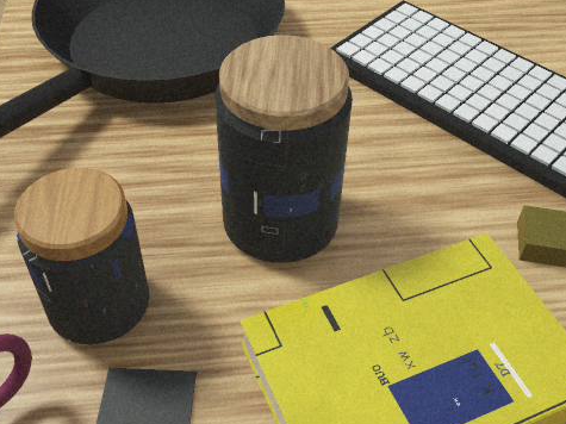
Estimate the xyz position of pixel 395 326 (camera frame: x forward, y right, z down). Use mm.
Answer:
(458, 72, 74)

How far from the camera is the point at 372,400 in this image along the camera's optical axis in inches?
16.71

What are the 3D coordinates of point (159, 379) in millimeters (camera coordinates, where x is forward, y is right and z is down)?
(460, -80, 107)

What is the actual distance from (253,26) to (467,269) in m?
0.361

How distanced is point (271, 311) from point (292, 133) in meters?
0.118

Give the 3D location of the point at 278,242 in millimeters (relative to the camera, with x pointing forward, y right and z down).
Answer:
(501, -3, 21)

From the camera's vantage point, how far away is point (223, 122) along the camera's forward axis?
0.444 m

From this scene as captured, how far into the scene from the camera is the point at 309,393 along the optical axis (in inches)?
16.80

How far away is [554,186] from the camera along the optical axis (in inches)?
22.56

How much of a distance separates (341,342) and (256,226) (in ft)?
0.329

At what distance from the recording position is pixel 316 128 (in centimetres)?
43.2

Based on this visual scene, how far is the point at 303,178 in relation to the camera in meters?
0.454

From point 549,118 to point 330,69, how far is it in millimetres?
263

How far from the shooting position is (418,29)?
0.704 m

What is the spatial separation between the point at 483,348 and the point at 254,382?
147 millimetres

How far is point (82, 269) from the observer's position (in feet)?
1.353

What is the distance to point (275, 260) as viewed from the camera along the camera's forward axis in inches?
20.33
